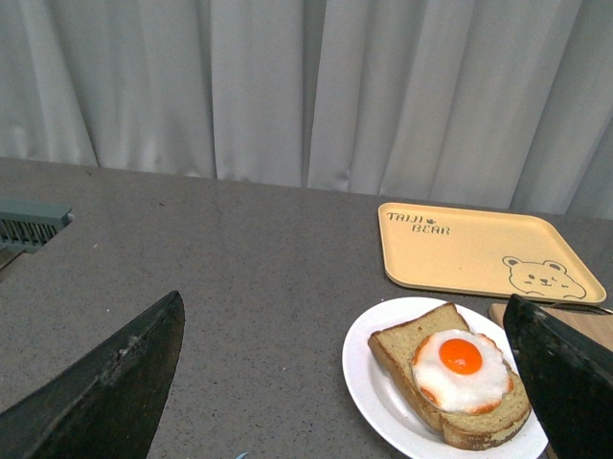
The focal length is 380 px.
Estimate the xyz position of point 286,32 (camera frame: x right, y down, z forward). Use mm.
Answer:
(-31, -326, 610)

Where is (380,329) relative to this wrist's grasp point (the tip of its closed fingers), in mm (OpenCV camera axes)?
(72, 86, 321)

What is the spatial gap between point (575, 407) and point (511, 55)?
665 millimetres

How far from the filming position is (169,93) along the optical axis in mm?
686

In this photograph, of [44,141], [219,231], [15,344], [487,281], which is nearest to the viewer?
[15,344]

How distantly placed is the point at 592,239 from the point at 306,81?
0.576 meters

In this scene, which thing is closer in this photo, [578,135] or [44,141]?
[578,135]

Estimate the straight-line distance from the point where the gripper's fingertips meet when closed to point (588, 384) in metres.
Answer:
0.054

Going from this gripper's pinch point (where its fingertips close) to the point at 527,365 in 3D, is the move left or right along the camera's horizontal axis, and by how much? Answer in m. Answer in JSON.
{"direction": "right", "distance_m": 0.041}

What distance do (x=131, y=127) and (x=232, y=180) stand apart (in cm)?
22.0

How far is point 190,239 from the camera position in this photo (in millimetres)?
597

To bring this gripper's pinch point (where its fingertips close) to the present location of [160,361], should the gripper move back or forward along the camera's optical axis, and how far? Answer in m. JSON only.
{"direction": "back", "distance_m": 0.018}

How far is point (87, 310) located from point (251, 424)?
0.841ft

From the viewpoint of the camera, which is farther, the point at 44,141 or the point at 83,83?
the point at 44,141

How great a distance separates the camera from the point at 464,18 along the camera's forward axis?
1.853 feet

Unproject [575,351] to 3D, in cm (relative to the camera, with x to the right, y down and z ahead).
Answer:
(5.3, 2.3, 7.5)

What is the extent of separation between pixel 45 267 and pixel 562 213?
896 millimetres

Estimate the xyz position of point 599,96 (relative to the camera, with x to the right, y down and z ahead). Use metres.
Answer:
(0.480, -0.228, 0.621)

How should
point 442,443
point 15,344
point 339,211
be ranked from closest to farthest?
point 442,443 → point 15,344 → point 339,211

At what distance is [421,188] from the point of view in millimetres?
733

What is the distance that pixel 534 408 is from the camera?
87mm

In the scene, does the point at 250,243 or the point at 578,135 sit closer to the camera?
the point at 250,243

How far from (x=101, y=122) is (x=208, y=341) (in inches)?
21.95

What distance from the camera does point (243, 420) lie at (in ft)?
1.163

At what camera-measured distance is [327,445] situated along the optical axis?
0.338 meters

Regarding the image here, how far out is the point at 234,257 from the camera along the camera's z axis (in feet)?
1.855

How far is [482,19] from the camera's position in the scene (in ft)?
1.888
